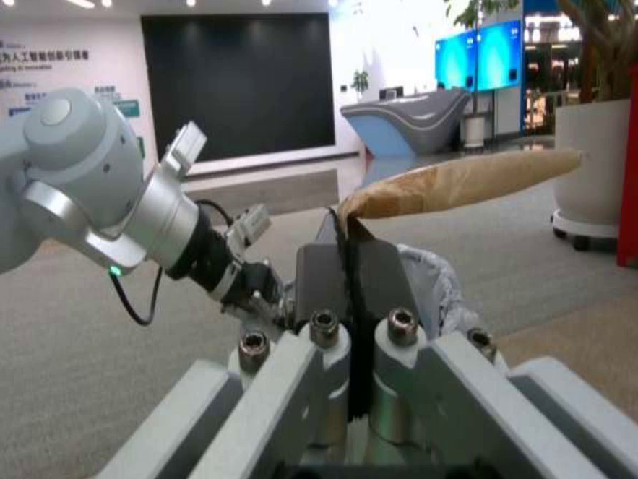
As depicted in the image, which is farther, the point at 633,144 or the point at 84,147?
the point at 633,144

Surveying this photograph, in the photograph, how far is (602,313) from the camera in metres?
1.108

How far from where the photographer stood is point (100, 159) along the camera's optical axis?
27.7 centimetres

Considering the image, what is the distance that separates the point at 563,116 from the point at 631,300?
2.379 feet

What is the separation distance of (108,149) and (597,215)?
1.964 m

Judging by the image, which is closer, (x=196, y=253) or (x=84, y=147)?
(x=84, y=147)

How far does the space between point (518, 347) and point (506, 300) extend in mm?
269

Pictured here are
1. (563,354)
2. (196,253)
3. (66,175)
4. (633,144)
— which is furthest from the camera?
(633,144)

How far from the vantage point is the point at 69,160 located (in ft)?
0.879

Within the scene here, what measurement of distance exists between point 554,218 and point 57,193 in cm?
209.4

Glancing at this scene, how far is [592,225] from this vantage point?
5.388ft

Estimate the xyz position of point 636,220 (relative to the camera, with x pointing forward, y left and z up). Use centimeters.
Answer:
(140.5, -124.2, 5.5)

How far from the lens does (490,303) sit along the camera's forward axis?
1232 mm

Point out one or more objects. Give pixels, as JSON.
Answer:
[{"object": "stick", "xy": [460, 183]}]

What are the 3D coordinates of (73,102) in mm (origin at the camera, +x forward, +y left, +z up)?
(274, 196, 82)

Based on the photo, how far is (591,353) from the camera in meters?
0.943

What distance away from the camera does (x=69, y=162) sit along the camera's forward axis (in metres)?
0.268

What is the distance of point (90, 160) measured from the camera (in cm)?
27.5
